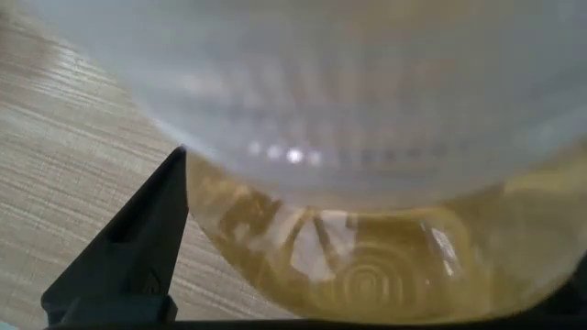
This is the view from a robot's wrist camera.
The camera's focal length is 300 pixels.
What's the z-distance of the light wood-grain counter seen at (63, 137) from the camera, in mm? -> 221 mm
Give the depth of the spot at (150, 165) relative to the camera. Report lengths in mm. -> 206 mm
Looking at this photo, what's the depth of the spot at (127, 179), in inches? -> 8.1 in
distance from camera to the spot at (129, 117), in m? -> 0.217 m
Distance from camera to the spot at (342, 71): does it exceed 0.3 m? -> no
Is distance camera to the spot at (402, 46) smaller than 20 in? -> yes
